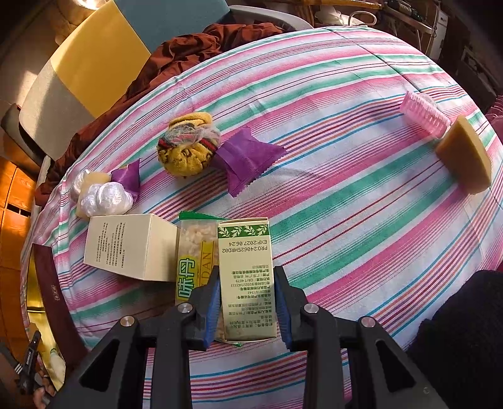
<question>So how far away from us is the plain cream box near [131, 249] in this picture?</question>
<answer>About 12.6 centimetres.</answer>
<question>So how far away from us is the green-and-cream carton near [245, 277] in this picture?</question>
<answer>About 10.3 centimetres.</answer>
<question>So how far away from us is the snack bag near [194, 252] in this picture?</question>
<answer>About 14.5 centimetres.</answer>
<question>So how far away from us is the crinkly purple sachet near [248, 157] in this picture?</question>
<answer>About 14.7 centimetres.</answer>
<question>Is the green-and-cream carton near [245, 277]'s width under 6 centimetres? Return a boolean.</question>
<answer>True</answer>
